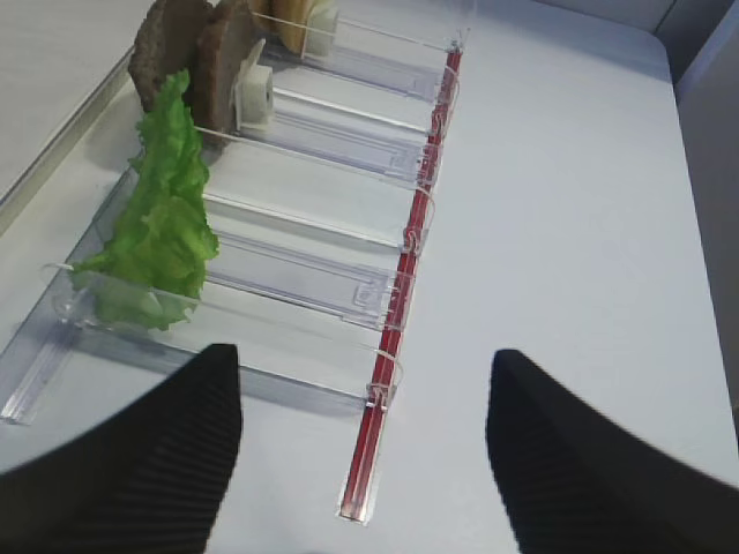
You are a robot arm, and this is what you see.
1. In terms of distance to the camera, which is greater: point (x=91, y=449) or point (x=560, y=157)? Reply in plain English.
It's point (x=560, y=157).
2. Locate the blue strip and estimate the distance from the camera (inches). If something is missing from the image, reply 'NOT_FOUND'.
NOT_FOUND
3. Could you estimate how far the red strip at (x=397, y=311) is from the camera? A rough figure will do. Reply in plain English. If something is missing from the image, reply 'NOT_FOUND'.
About 13 in from the camera.
